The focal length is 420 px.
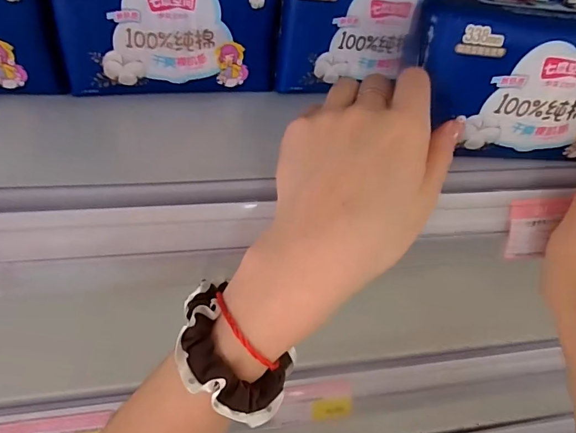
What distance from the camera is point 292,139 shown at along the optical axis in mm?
201

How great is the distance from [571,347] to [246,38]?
28.5cm

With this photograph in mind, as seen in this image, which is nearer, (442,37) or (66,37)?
(442,37)

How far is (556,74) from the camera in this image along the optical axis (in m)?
0.230

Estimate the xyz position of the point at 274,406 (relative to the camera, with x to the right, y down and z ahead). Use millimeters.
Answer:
(-6, 85, 191)

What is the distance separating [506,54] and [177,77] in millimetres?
207

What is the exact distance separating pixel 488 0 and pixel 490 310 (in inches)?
12.10

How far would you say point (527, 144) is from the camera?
0.259m

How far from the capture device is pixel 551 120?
9.79 inches

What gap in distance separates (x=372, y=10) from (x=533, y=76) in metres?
0.116

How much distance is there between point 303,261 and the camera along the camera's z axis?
0.591ft

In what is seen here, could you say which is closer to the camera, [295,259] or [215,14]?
[295,259]

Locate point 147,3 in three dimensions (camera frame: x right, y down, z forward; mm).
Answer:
(-87, -133, 264)

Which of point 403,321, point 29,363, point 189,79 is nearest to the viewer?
point 189,79

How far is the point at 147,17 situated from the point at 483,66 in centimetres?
20.4

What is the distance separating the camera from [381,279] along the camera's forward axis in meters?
0.483

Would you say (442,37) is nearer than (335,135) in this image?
No

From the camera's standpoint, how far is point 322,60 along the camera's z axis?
1.004 ft

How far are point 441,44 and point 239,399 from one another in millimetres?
202

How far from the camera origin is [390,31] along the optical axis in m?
0.302

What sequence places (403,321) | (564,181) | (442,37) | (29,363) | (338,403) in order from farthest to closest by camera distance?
(29,363)
(403,321)
(338,403)
(564,181)
(442,37)

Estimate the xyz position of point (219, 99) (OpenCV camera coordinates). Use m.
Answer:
(-0.051, -0.087, 0.315)

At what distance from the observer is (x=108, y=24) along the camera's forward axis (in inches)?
10.52
